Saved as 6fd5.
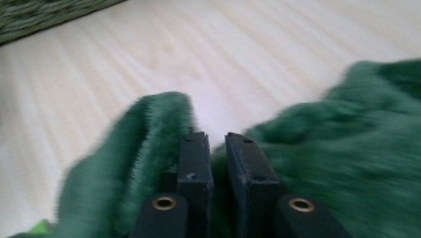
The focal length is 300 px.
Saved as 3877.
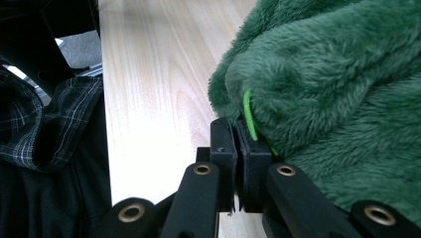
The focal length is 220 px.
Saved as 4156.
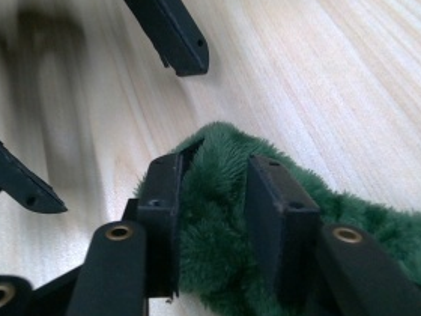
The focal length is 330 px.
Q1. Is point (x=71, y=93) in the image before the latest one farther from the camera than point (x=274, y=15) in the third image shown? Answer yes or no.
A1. Yes

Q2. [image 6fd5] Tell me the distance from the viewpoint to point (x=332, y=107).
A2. Approximately 0.152 m

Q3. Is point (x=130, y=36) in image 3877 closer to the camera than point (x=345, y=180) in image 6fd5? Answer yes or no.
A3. No

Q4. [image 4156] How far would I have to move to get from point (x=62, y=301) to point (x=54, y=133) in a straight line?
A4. Approximately 0.105 m

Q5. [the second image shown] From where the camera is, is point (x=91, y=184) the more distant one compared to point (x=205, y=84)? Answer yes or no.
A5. Yes

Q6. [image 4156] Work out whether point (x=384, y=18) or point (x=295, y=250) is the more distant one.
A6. Point (x=384, y=18)

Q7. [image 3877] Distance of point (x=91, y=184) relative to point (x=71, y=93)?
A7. Approximately 0.130 m

